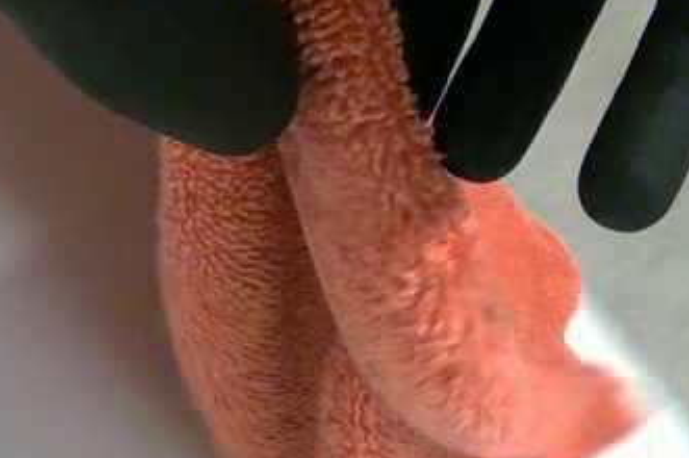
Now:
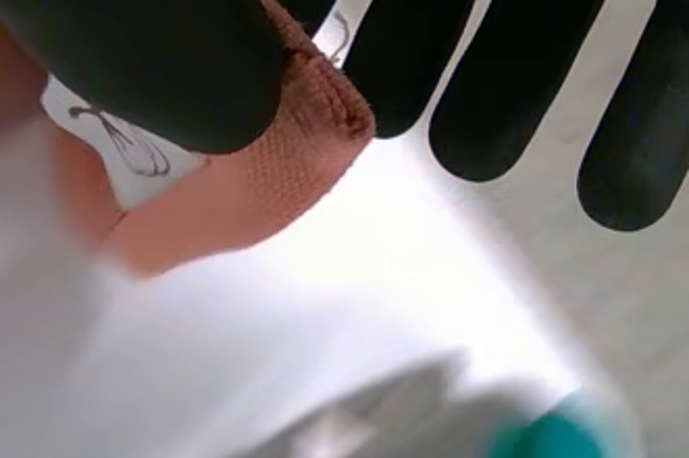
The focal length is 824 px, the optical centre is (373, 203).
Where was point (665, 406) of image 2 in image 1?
out of view
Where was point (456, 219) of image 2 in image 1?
[596, 352]
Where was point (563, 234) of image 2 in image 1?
out of view
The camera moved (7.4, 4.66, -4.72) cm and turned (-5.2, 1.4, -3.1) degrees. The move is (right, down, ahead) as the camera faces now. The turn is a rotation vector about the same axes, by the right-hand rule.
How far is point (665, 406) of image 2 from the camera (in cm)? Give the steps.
Same point in image 1: out of view, so can't triangulate
Depth ≈ 66.7 cm
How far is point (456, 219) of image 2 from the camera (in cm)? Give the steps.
Same point in image 1: (596, 352)
Lens distortion: small
Without the rotation = (596, 352) rotated by (5.2, -1.4, 3.1) degrees = (566, 286)
Disparity in x = 566 − 456 = 110 px
Pixels from centre = 566 − 373 = 193 px
Depth = (focal length × move right − pixels from centre × move ahead) ÷ disparity = (824 × 7.4 − 193 × (-4.72)) ÷ 110 = (6097.6 − (-910.96)) ÷ 110 = 7008.56 ÷ 110 = 63.7 cm
